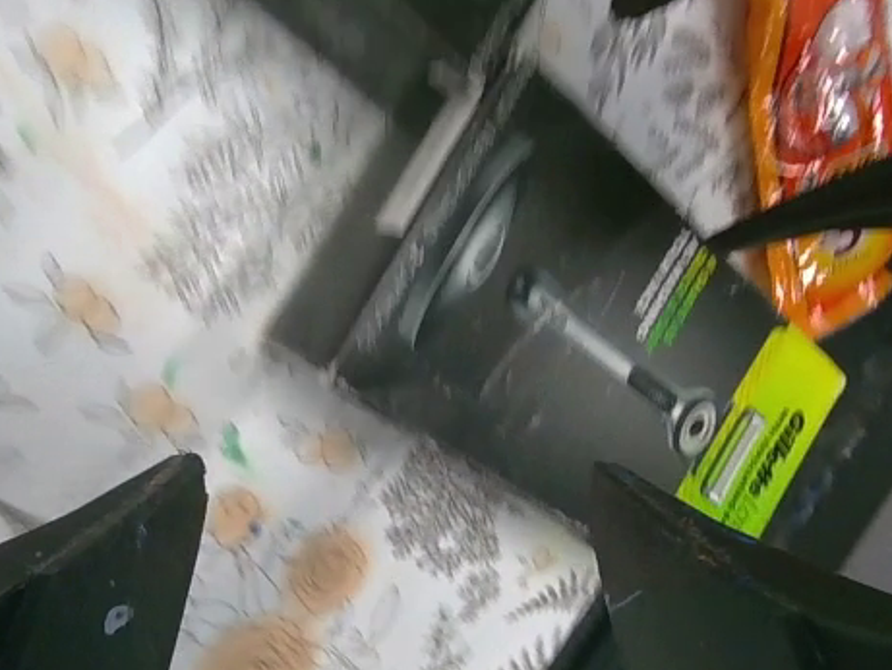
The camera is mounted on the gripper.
Operator: Where should a robot be, right or left of the floral cloth @ (74,163), to pull it away from the side edge of the picture it's nearest?
Robot: right
Operator: Suppose a fan blew on the orange packet @ (823,97) from the side that faces the centre of the picture. Which way would it get pushed, right or left?
Robot: right
